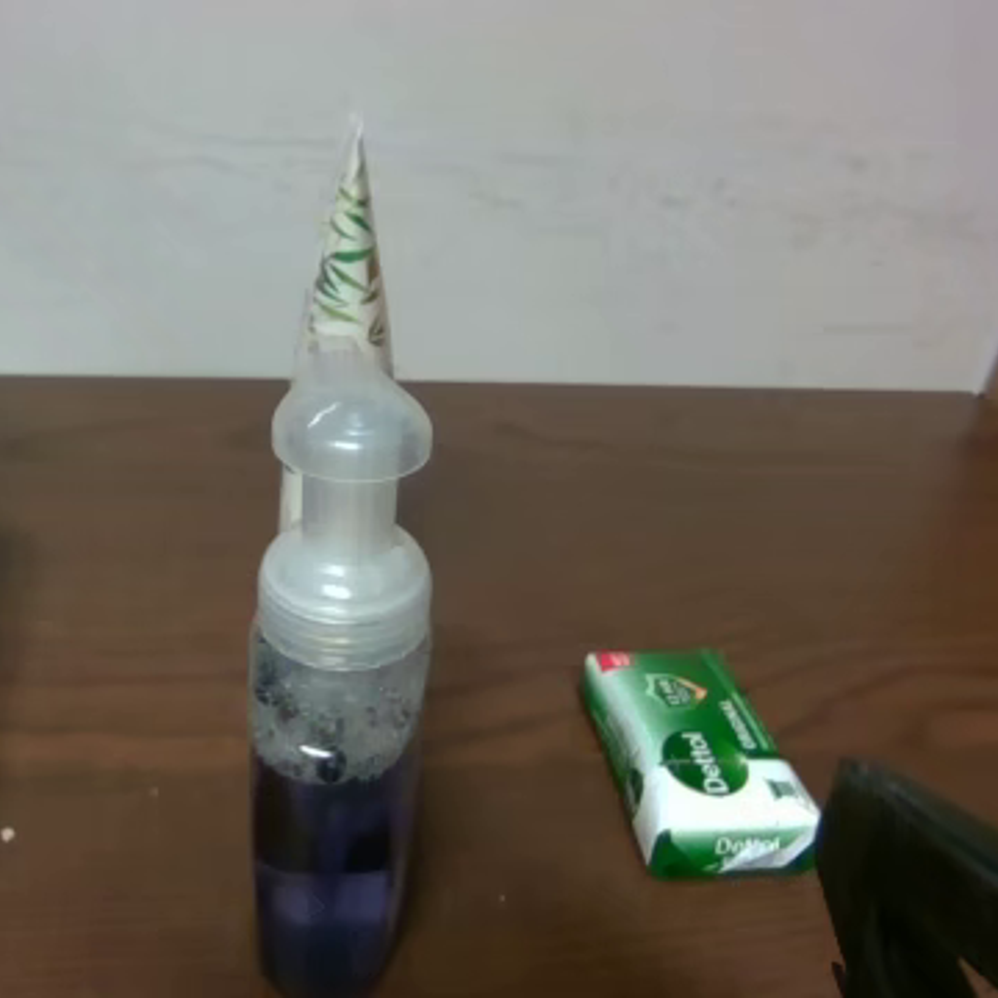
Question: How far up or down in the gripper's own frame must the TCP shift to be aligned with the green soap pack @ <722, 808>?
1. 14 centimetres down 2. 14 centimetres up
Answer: 1. 14 centimetres down

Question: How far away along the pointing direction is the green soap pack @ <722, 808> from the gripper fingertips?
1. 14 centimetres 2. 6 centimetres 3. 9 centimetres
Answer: 1. 14 centimetres

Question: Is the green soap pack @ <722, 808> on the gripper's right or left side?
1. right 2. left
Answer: 1. right

